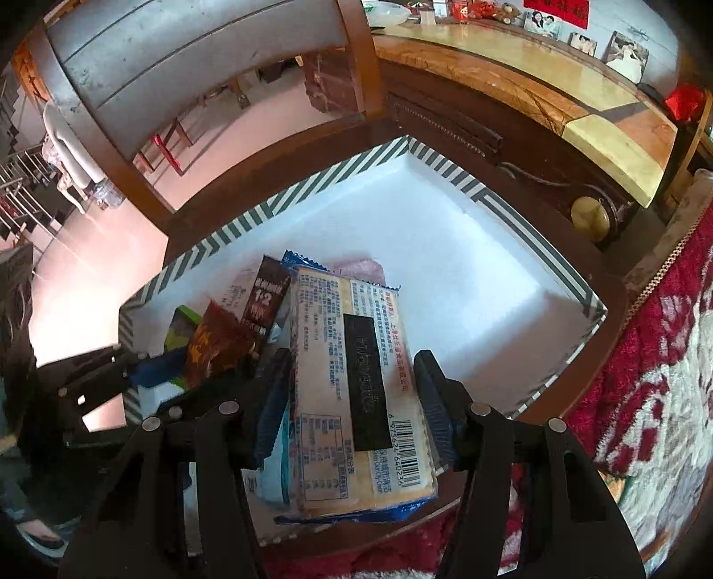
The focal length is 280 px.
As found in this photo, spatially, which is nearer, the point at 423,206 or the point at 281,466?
the point at 281,466

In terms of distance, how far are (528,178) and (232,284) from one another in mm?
511

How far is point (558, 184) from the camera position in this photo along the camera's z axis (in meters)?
0.346

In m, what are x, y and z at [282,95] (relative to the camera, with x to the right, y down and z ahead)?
(-0.465, -1.289, 1.419)

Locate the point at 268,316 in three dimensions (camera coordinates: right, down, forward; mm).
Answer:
(-49, 14, 154)

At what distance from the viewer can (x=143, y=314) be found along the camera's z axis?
0.215 m

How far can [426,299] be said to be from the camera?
182 mm

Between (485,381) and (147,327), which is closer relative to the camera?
(485,381)

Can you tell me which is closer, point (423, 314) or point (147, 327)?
point (423, 314)

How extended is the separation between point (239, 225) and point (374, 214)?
0.114 m

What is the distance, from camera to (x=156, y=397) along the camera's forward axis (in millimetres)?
180

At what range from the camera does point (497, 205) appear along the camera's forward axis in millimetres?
174

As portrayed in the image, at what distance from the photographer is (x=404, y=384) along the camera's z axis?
0.116 metres

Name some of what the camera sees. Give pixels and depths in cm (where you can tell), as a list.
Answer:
- blue-ended cracker pack [356,356]: 11.8 cm
- dark red packet [214,343]: 13.1 cm
- red floral blanket [646,356]

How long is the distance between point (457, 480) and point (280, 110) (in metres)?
1.717

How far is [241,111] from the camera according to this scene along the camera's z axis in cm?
142.5

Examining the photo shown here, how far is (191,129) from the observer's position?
4.920 ft

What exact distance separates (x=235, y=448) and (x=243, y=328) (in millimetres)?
89
